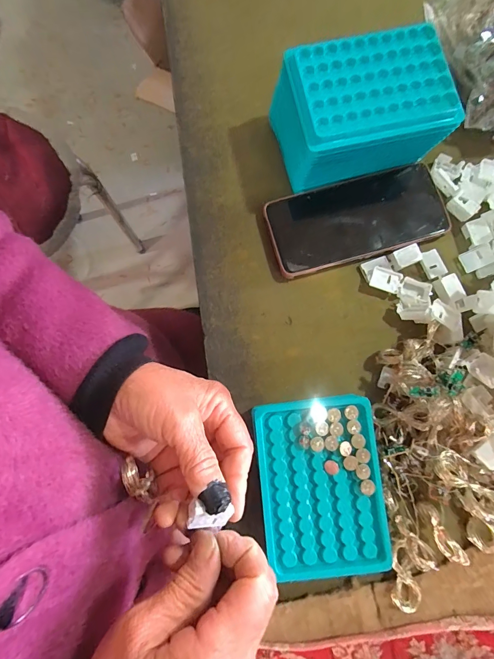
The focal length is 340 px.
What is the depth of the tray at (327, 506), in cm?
27.5
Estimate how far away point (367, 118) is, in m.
0.272
